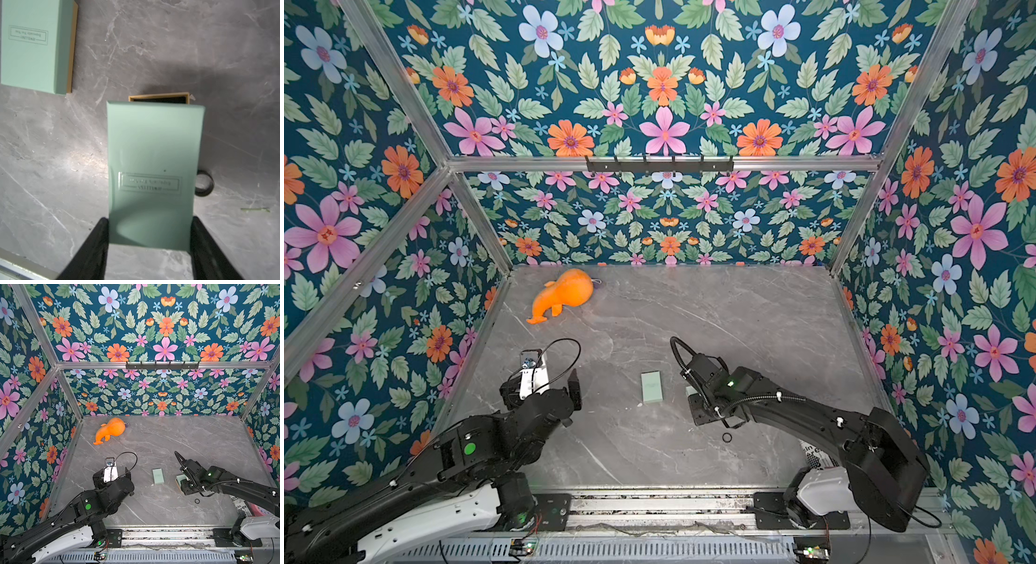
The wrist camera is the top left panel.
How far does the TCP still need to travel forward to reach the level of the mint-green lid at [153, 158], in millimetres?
6 millimetres from the fingertips.
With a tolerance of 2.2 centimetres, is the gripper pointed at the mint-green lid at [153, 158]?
No.
